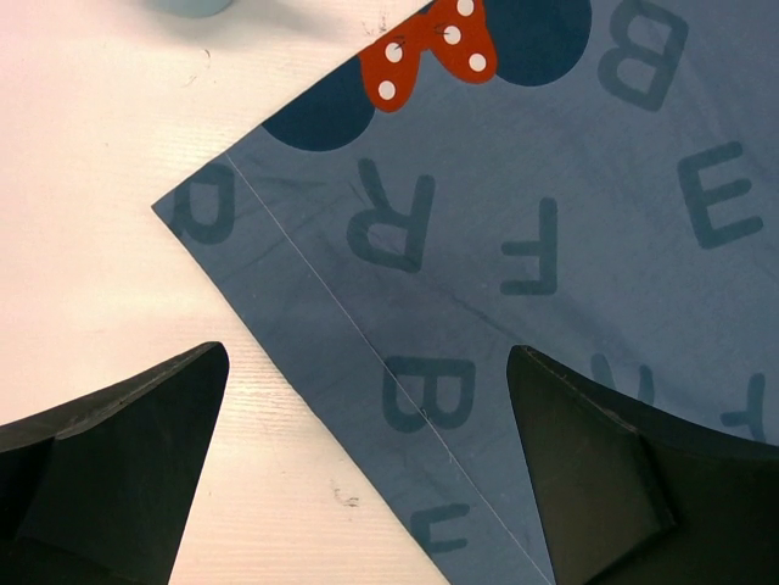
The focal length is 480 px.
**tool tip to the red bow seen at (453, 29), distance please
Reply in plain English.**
The distance separating the red bow seen at (453, 29) from the fingertips is 20.5cm.

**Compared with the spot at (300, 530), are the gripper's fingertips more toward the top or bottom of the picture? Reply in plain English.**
The gripper's fingertips are closer to the top edge than the spot at (300, 530).

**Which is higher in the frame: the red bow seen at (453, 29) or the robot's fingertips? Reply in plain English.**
The red bow seen at (453, 29) is higher in the frame.

